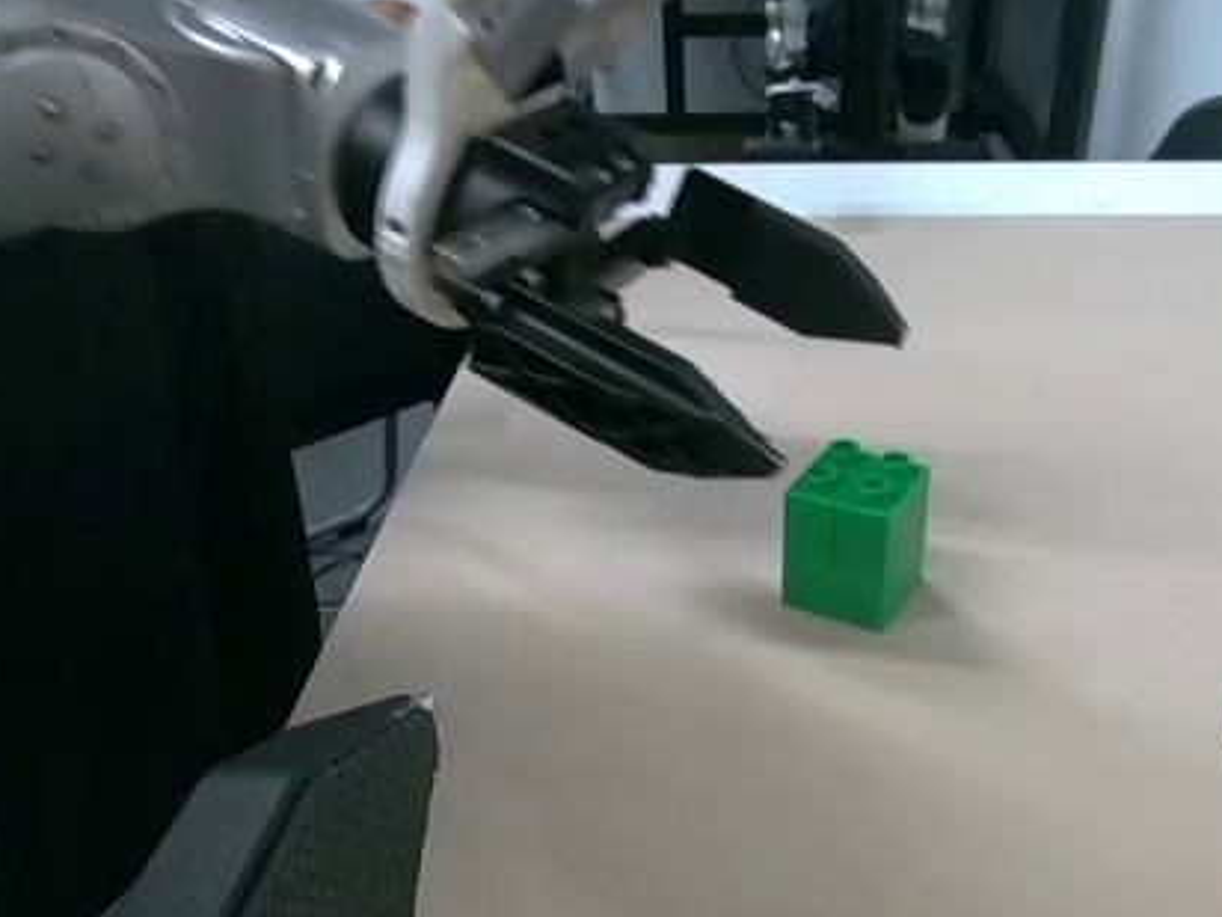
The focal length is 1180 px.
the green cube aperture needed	3.9 cm
